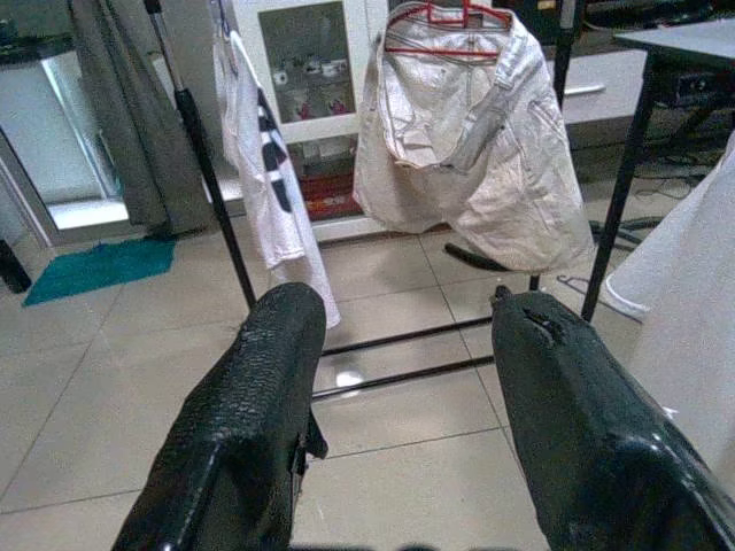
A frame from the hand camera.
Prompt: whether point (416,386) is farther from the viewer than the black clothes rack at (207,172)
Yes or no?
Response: yes

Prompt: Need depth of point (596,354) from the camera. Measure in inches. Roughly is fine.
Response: 3 in, roughly.

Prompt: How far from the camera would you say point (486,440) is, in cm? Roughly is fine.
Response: Roughly 98 cm.

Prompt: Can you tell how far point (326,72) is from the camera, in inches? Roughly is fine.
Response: I'd estimate 54 in.

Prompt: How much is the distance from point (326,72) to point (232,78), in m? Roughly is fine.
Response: Somewhere around 0.65 m.

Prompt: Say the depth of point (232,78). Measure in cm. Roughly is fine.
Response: Depth: 79 cm.

